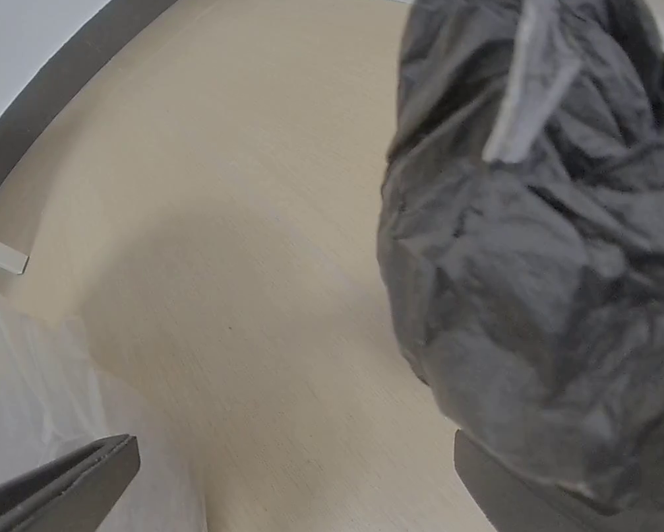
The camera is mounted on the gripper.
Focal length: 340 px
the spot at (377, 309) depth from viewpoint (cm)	19.7
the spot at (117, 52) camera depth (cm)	57.0
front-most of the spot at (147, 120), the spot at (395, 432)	spot at (395, 432)
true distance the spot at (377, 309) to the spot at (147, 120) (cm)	38.2
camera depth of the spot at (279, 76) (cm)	32.3
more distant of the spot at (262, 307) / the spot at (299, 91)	spot at (299, 91)
